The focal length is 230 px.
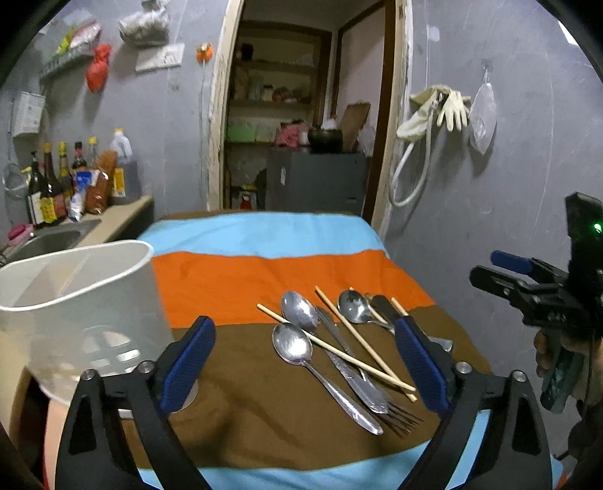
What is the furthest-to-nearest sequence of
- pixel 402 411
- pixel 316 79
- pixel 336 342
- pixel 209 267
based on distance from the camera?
pixel 316 79 → pixel 209 267 → pixel 336 342 → pixel 402 411

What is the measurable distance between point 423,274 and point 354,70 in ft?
4.93

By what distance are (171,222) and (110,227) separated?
194mm

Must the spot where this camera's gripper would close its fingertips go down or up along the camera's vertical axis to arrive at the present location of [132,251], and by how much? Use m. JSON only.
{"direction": "up", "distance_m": 0.037}

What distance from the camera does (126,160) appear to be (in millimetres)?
519

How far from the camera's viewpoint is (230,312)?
0.25 m

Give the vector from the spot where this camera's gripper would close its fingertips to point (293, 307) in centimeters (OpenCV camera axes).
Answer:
(-1.0, 2.4, 12.1)

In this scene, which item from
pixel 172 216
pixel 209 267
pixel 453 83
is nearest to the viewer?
pixel 209 267

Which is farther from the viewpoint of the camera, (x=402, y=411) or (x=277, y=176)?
(x=277, y=176)

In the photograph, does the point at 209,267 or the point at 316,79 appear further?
the point at 316,79

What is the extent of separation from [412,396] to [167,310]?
27.8cm

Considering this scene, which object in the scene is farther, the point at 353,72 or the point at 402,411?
the point at 353,72

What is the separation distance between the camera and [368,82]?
45.64 inches

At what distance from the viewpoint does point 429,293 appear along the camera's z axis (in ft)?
2.88

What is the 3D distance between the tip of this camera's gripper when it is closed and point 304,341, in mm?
95

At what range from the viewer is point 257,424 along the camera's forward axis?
13.9cm

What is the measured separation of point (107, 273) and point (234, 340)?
0.456ft

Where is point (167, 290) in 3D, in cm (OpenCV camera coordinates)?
(-17.7, 4.7, 26.3)

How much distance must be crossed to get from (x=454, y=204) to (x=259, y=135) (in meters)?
1.66

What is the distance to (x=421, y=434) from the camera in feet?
0.43

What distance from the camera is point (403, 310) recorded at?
0.27 m

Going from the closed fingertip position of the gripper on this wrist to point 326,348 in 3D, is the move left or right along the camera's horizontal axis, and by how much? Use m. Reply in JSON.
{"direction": "right", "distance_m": 0.024}

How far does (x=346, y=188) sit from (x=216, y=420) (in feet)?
4.28

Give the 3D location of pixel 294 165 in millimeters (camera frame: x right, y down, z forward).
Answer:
(-42, -457, 1129)

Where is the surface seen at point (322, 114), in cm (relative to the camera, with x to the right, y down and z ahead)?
(17.4, -123.7, 177.1)

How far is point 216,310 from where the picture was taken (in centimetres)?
25.2

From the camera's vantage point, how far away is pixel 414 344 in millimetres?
81
